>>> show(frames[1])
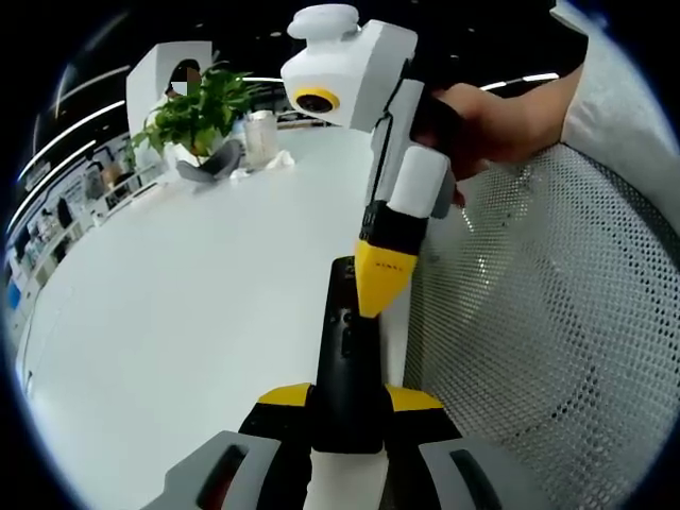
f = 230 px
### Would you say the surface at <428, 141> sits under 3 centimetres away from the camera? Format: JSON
{"value": false}

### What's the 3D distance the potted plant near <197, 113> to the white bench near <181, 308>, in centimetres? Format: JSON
{"value_cm": 48.1}

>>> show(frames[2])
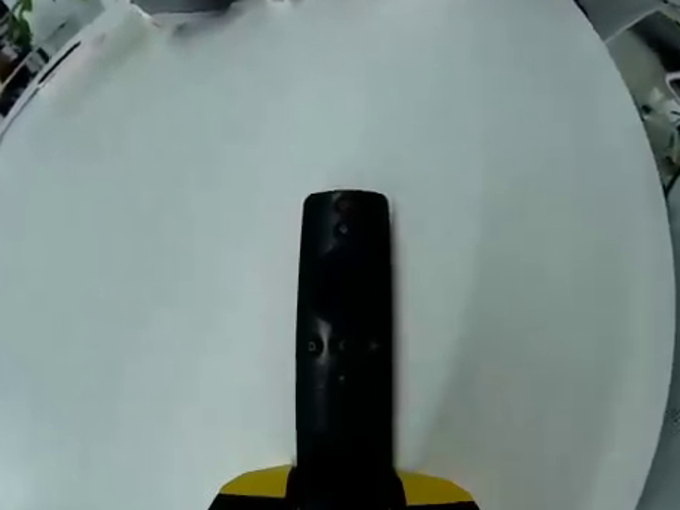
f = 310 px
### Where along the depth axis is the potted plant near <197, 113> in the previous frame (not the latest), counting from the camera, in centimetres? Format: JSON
{"value_cm": 32.7}

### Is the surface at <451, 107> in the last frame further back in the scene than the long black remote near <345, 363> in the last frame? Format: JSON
{"value": true}

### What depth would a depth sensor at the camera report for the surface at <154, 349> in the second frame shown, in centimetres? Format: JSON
{"value_cm": 13.5}

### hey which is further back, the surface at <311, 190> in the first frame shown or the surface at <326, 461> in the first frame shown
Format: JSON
{"value": "surface at <311, 190> in the first frame shown"}

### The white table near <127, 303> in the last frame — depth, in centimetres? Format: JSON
{"value_cm": 14.4}

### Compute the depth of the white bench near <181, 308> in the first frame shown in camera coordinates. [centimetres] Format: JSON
{"value_cm": 16.3}

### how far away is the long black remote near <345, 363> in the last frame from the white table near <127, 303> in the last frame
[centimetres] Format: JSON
{"value_cm": 12.8}

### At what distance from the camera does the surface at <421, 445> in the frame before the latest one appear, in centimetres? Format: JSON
{"value_cm": 5.2}

